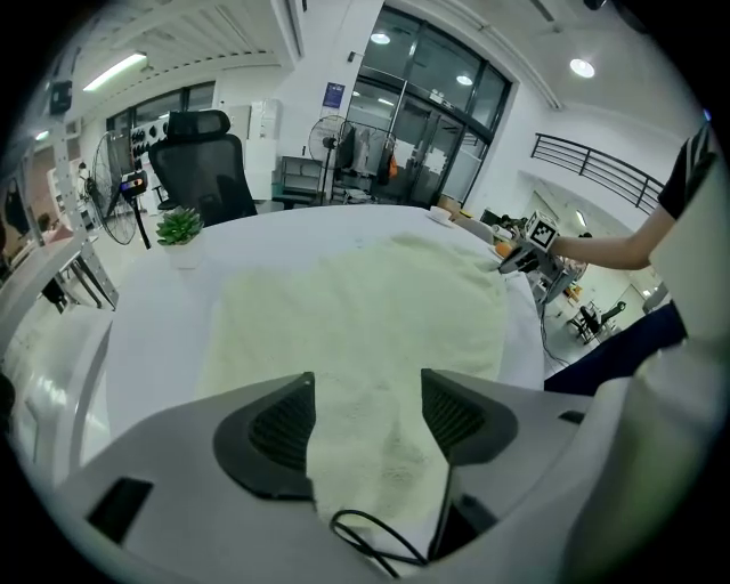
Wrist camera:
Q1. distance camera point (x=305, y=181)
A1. 108.1 in

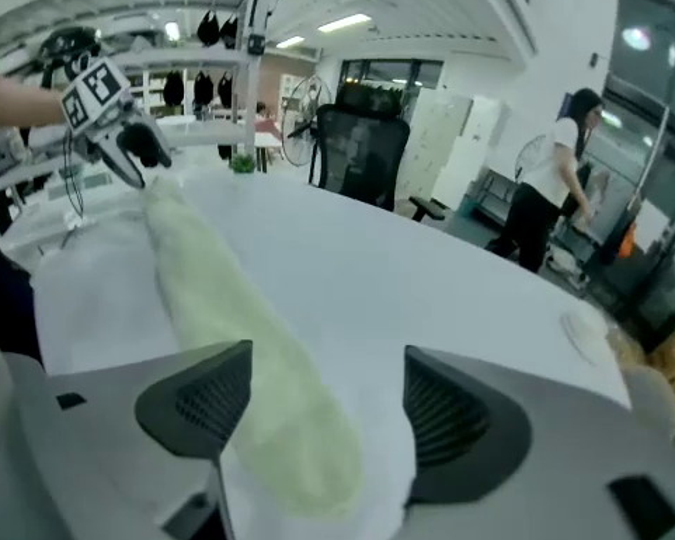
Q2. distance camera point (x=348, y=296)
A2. 12.3 in

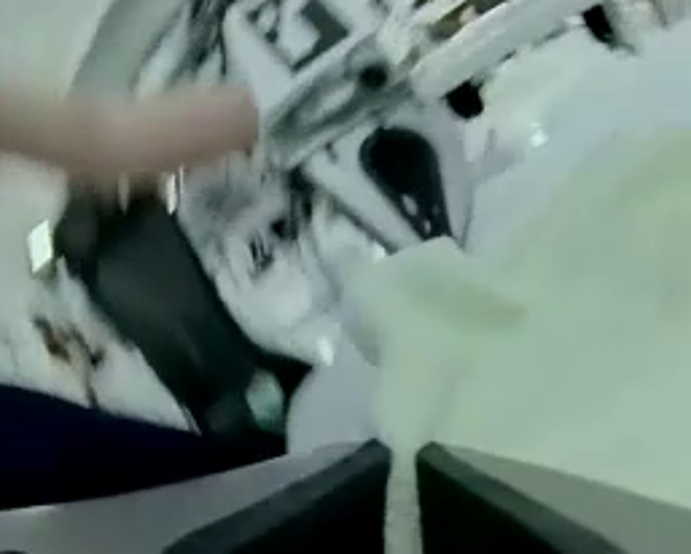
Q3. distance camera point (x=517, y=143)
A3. 47.7 in

